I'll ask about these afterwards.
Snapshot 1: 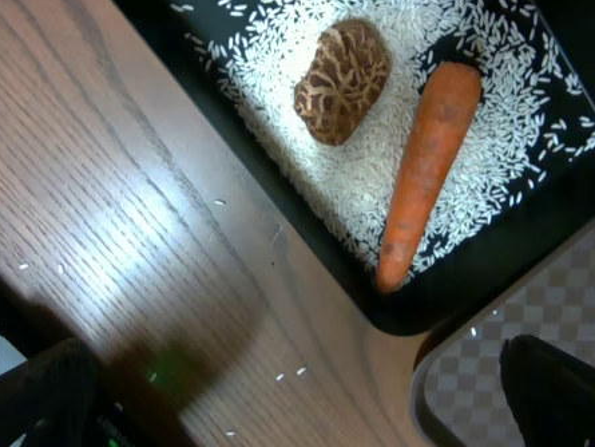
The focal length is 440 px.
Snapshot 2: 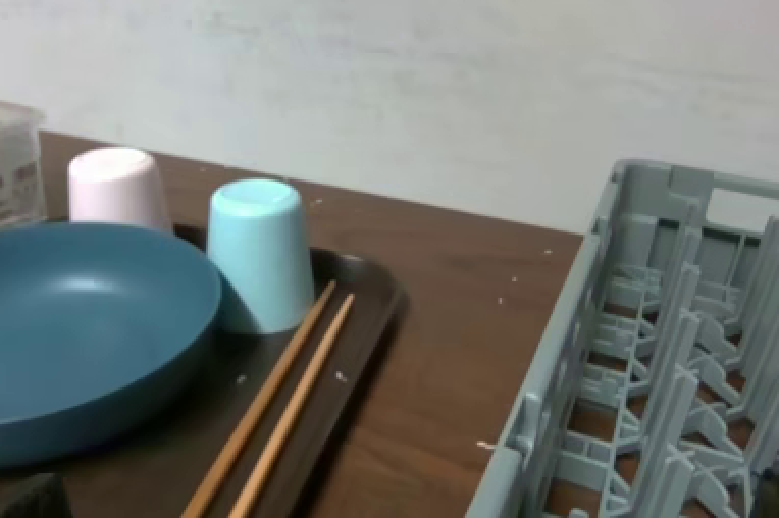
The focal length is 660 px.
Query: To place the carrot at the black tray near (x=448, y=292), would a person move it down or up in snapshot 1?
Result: down
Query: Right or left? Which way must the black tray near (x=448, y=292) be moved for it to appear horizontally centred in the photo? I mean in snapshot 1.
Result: left
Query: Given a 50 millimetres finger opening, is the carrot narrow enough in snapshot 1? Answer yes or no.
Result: yes
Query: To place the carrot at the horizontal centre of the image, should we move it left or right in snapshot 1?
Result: left
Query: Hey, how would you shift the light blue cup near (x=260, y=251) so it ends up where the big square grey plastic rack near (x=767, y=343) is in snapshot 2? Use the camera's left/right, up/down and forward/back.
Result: right by 292 millimetres, down by 53 millimetres and back by 40 millimetres
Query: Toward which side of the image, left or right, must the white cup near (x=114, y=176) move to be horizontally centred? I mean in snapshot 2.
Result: right
